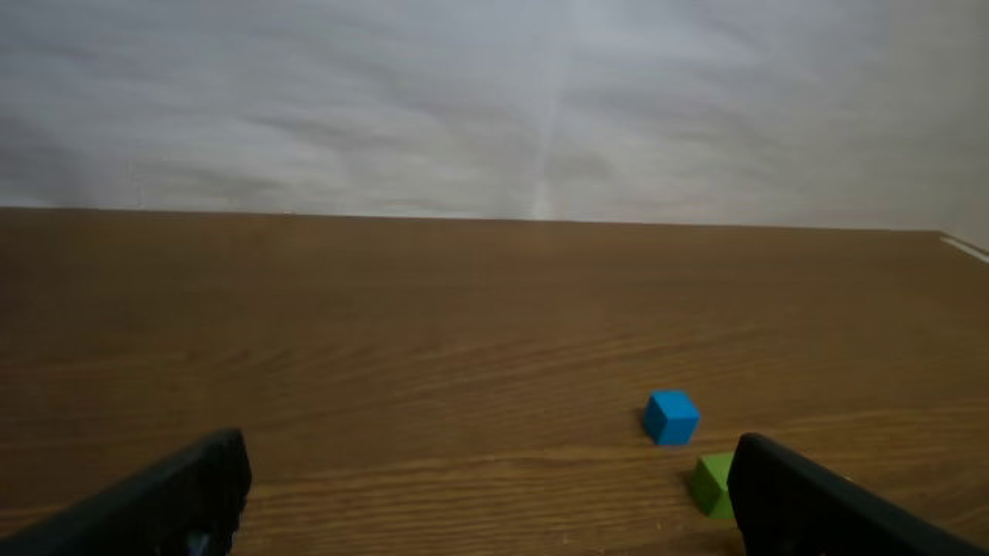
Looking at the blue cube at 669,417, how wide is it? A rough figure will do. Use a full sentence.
The real width of the blue cube at 669,417 is roughly 0.04 m.

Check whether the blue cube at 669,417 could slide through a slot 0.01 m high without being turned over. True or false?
false

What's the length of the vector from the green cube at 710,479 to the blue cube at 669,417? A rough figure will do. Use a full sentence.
The actual distance between the green cube at 710,479 and the blue cube at 669,417 is close to 0.05 m.

